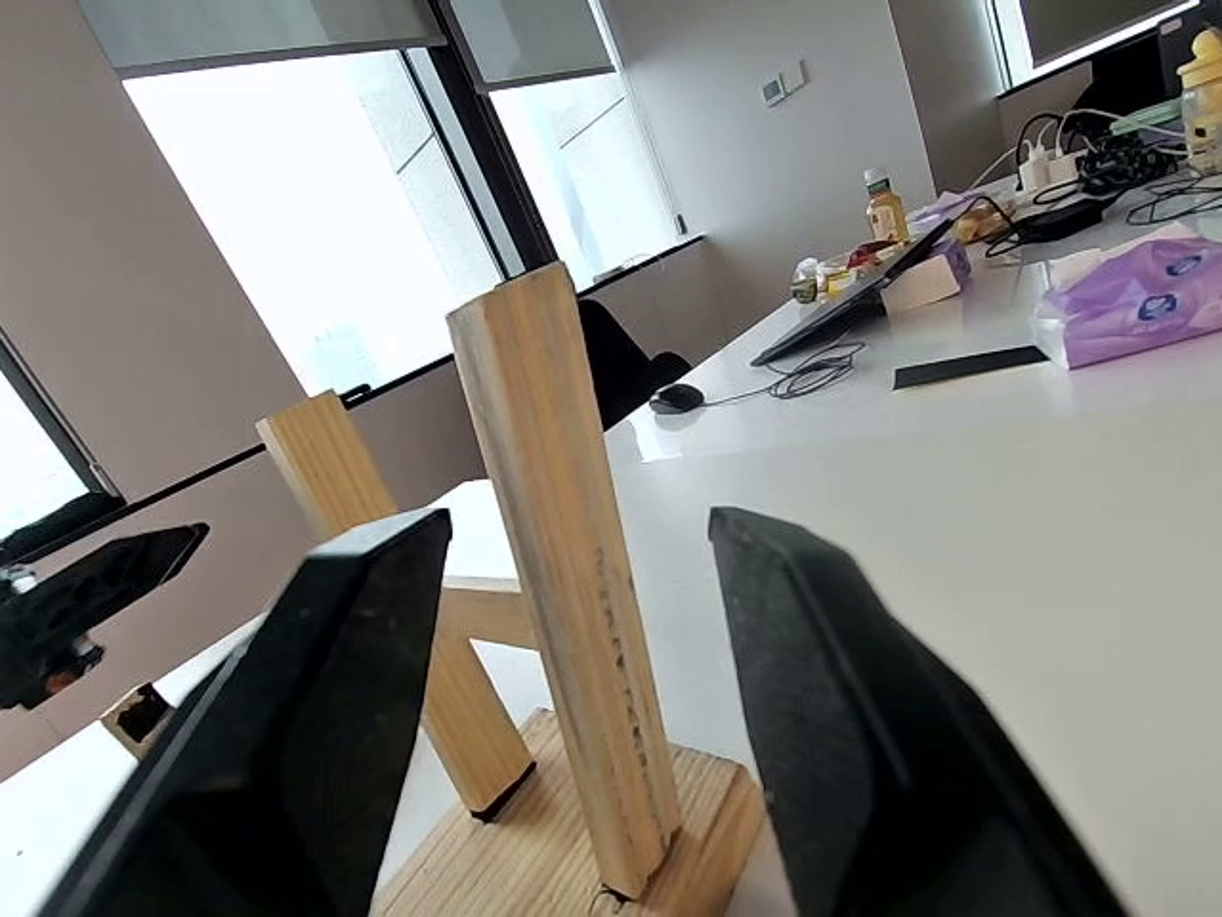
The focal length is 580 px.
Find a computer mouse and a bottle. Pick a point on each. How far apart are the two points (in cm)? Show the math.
Computer mouse: at (676, 400), depth ≈ 88.7 cm
Bottle: at (888, 220), depth ≈ 116.8 cm
Difference across the image ≈ 61.7 cm
Depth difference = 116.8 - 88.7 = 28.1 cm
Total distance = sqrt(difference across the image^2 + depth difference^2) = sqrt(61.7^2 + 28.1^2) = 67.8 cm
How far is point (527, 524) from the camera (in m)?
0.165
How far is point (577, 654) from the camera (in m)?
0.178
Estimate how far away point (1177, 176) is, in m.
0.856
